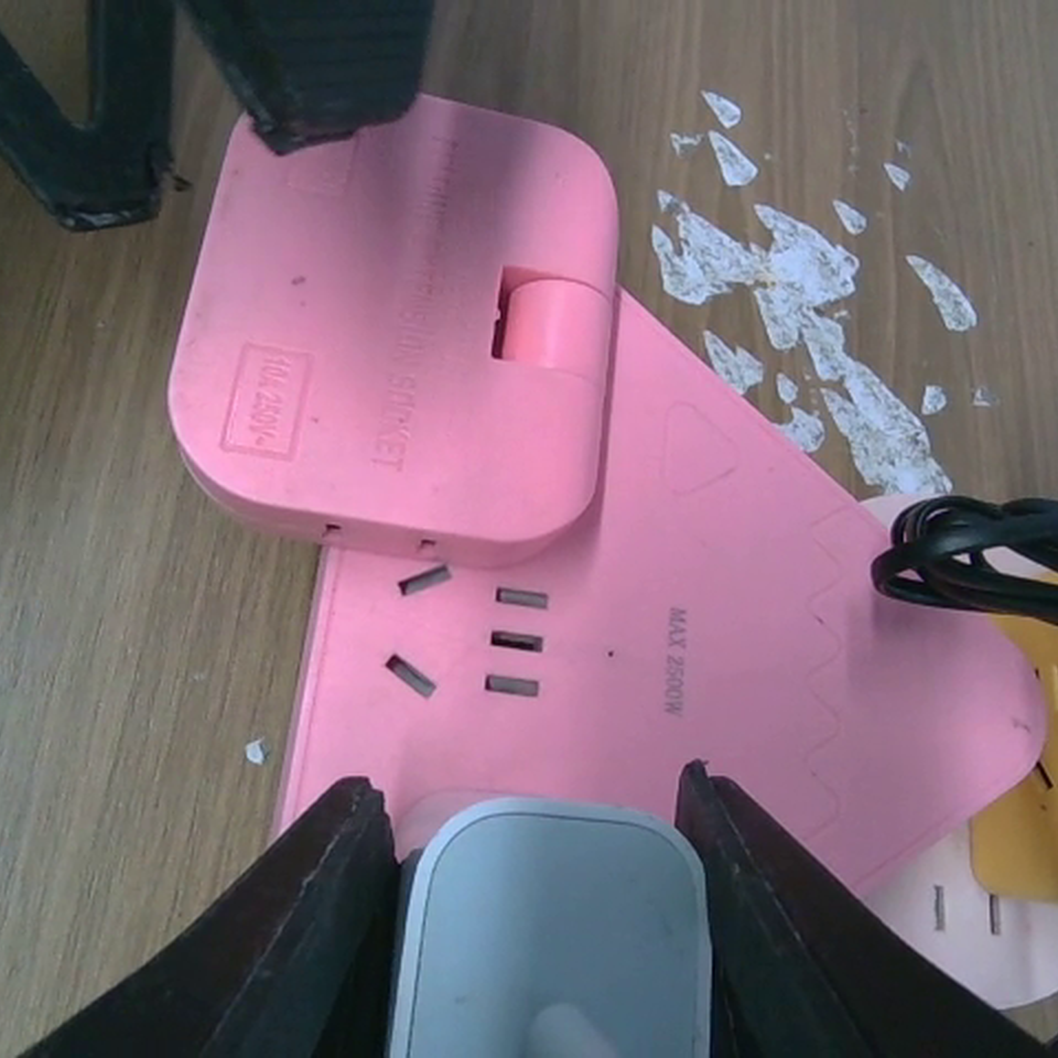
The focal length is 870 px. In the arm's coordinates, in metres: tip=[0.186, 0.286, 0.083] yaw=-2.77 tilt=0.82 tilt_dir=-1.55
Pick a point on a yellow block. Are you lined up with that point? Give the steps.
Yellow block: pixel (1050, 843)
Spot straight below the gripper: (536, 828)
Error right in the image ≈ 0.098 m
Error up in the image ≈ -0.005 m
Image right, in the arm's axes = (cos(yaw), sin(yaw)) = (cos(-2.77), sin(-2.77)) = (-0.932, -0.363)
Image up, in the arm's axes = (-sin(yaw), cos(yaw)) = (0.363, -0.932)
Move = error right × image right + error up × image up = 0.098 × (-0.932, -0.363) + (-0.005) × (0.363, -0.932) = (-0.093, -0.031) m
Goal = tip + move = (0.186, 0.286) + (-0.093, -0.031) = (0.093, 0.255) m
Distance to move = √((-0.093)² + (-0.031)²) = 0.098 m
Lined up (within 0.02 m)? 0.098 ≥ 0.02, so no
